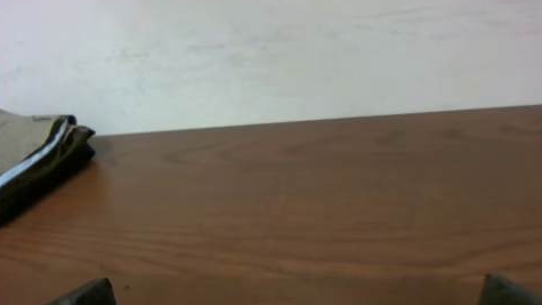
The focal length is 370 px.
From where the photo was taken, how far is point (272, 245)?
1.198 ft

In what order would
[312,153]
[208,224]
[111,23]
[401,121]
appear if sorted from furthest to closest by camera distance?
1. [111,23]
2. [401,121]
3. [312,153]
4. [208,224]

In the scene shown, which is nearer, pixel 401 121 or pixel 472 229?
pixel 472 229

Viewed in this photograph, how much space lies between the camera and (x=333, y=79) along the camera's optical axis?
1.859ft

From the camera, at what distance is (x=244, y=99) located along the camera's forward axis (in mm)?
624

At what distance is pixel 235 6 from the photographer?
21.71 inches

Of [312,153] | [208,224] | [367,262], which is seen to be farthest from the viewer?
[312,153]

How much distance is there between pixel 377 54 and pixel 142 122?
1.427 ft

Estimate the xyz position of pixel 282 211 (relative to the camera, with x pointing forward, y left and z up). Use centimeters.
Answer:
(41.0, -1.3, -6.6)

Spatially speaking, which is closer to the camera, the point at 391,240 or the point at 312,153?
the point at 391,240

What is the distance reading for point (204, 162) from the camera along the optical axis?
0.548 metres

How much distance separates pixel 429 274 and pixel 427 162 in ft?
0.597

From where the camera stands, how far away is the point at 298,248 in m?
0.355

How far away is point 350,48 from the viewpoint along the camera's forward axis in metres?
0.537

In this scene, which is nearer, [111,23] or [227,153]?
[227,153]

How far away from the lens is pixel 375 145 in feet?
1.653

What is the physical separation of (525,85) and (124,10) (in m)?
0.603

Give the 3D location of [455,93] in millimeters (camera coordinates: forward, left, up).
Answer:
(528, -270, 86)

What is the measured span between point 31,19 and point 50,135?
0.239m

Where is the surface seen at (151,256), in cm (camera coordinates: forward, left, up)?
(38.3, 12.3, -10.7)

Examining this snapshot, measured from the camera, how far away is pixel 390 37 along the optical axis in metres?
0.515

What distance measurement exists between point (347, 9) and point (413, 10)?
0.088 meters

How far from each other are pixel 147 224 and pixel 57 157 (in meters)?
0.214
